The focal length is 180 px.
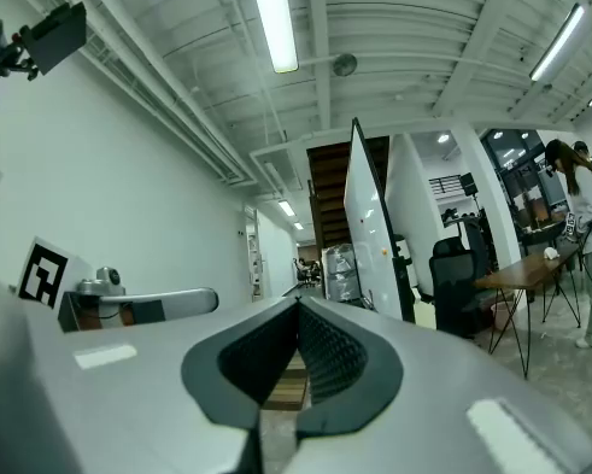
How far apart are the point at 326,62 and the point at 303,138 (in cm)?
94.0

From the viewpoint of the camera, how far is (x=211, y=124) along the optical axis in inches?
57.39

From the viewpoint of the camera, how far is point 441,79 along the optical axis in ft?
4.20

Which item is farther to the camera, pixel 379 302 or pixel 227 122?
pixel 227 122

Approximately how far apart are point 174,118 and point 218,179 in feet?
3.80

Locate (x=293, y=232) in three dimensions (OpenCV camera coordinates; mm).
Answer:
(-68, -130, 5084)

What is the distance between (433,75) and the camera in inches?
49.50

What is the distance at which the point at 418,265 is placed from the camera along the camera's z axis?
2.37 m

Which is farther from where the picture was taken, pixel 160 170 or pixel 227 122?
pixel 227 122

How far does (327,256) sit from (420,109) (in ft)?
8.38

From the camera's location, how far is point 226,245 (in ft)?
8.44

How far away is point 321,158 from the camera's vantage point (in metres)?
2.57

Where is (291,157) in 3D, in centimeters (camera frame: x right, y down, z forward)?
(-7.1, -112.1, 240.8)

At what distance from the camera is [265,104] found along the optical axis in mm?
1648

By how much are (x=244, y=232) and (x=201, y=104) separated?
213.1 centimetres

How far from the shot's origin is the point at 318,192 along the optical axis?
2.98m

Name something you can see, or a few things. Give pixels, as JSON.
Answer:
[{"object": "whiteboard", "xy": [368, 229]}]

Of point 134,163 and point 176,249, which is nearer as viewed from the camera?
point 134,163
